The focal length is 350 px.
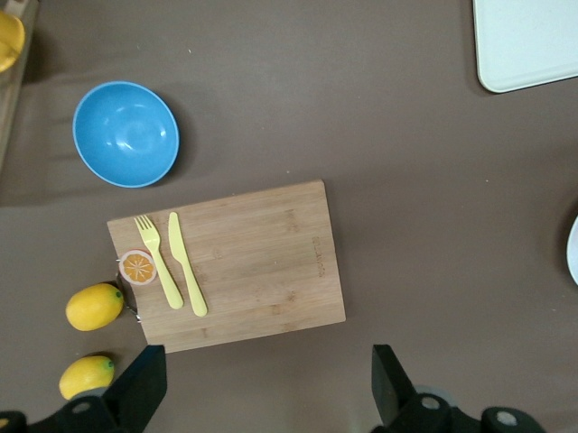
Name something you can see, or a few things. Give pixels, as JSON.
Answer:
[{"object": "plate", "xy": [573, 253]}]

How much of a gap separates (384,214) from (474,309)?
23.8 centimetres

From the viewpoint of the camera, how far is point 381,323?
59.5 centimetres

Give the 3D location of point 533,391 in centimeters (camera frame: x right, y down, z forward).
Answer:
(44.6, 31.7, 64.1)

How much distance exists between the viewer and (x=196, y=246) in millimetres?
539

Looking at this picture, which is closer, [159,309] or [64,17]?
[64,17]

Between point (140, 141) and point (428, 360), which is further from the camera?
point (428, 360)

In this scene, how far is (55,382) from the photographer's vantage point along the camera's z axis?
605mm

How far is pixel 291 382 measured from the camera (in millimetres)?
619

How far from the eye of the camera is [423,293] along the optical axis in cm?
58.3

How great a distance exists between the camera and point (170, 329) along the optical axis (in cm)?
57.4

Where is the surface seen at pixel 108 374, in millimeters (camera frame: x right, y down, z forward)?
(-299, 252, 566)

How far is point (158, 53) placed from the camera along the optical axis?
479 mm

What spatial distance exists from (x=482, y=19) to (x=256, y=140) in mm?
356

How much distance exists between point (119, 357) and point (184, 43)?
1.693 feet

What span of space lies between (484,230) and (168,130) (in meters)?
0.507

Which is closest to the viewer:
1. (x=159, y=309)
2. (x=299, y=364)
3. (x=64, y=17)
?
(x=64, y=17)

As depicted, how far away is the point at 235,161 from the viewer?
52.0cm
